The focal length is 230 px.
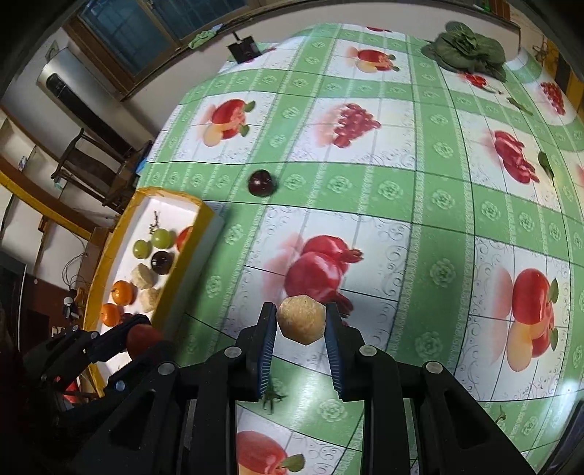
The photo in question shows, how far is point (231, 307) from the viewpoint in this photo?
0.656ft

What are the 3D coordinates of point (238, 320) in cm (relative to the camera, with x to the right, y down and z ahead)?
(-5.4, 6.3, 19.2)

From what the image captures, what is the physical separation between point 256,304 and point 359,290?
89 millimetres

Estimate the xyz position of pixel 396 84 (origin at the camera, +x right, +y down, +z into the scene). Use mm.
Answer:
(151, -255, 248)

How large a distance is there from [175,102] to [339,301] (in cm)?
187.1

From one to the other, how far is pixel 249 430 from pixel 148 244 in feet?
0.876

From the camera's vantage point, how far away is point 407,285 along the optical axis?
0.522 ft

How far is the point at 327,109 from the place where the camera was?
26.3cm

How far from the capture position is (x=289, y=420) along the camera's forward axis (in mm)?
146

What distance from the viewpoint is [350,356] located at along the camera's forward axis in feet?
0.257

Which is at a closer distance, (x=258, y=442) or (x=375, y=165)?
(x=258, y=442)

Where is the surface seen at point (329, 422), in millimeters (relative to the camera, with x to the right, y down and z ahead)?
(25, 133, 137)

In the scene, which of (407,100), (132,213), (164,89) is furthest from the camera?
(164,89)

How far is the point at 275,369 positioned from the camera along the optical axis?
166mm

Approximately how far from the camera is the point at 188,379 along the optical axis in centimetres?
6.4

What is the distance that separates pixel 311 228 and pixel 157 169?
0.299 meters

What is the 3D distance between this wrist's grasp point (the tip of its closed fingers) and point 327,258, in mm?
71

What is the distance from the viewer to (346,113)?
24.9 cm

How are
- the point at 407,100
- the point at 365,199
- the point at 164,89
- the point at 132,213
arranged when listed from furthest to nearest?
1. the point at 164,89
2. the point at 132,213
3. the point at 407,100
4. the point at 365,199

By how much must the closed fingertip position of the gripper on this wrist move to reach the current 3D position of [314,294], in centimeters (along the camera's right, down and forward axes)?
(1.2, -0.2, 5.1)

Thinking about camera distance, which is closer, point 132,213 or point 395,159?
point 395,159

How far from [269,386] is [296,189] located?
0.188 m

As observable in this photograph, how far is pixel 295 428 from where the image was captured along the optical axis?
14.2 cm

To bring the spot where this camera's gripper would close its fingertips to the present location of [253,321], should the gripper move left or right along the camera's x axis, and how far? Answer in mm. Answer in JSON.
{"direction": "left", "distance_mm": 40}

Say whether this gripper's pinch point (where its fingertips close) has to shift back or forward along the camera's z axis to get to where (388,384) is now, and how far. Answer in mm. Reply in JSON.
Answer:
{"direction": "back", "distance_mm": 69}

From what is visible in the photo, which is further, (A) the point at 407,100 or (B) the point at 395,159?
(A) the point at 407,100

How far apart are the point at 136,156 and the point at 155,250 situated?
1.492 meters
